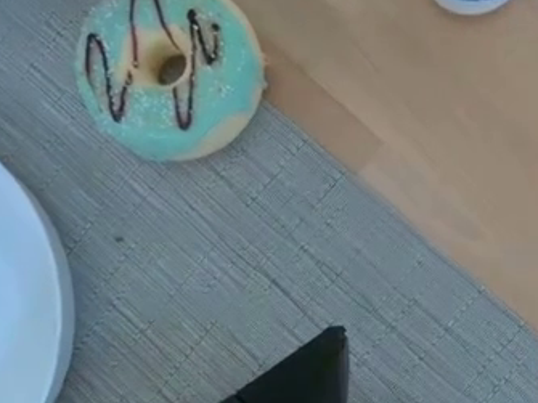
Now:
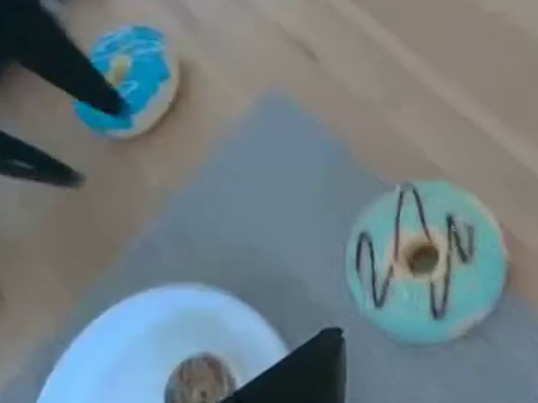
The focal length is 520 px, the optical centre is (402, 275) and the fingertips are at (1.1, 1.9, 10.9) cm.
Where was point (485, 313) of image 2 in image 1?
[242, 123]
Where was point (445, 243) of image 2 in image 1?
[188, 43]
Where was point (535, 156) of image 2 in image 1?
out of view
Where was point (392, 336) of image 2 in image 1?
[137, 152]
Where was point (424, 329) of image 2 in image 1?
[173, 144]
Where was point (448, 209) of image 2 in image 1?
[189, 4]
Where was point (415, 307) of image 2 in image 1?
[158, 117]
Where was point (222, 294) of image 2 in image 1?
out of view
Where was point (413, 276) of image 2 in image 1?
[159, 85]
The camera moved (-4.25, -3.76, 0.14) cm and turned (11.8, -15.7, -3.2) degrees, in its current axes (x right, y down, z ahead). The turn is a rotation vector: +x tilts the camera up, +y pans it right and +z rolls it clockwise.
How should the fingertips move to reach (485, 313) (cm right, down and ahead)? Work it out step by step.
Match in image 1: (242, 123)
Lens distortion: small
Corrected for the turn = (242, 123) rotated by (-11.8, 15.7, 3.2) degrees = (398, 234)
Parallax in x = 398 - 485 = -87 px
Pixels from centre = 398 - 402 = -4 px
Depth = (focal length * move right - pixels from centre * move ahead) / parallax = (520 * (-4.25) - (-4) * 0.14) / (-87) = (-2210 - (-0.56)) / (-87) = -2209.44 / (-87) = 25.4 cm
Right of the camera = (x - centre x) * depth / focal length = (485 - 402) * 25.4 / 520 = 4.1 cm
Down from the camera = (y - centre y) * depth / focal length = (313 - 275) * 25.4 / 520 = 1.9 cm
Offset = (right, down, depth) - fingertips = (4.1, 1.9, 25.4) - (1.1, 1.9, 10.9) = (3.0, 0.0, 14.5) cm
Between the fingers? no
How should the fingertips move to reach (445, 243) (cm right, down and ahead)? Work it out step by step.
Match in image 1: (188, 43)
Lens distortion: small
Corrected for the turn = (188, 43) rotated by (-11.8, 15.7, 3.2) degrees = (358, 167)
Parallax in x = 358 - 445 = -87 px
Pixels from centre = 358 - 402 = -44 px
Depth = (focal length * move right - pixels from centre * move ahead) / parallax = (520 * (-4.25) - (-44) * 0.14) / (-87) = (-2210 - (-6.16)) / (-87) = -2203.84 / (-87) = 25.3 cm
Right of the camera = (x - centre x) * depth / focal length = (445 - 402) * 25.3 / 520 = 2.1 cm
Down from the camera = (y - centre y) * depth / focal length = (243 - 275) * 25.3 / 520 = -1.6 cm
Offset = (right, down, depth) - fingertips = (2.1, -1.6, 25.3) - (1.1, 1.9, 10.9) = (1.0, -3.5, 14.4) cm
Between the fingers? no
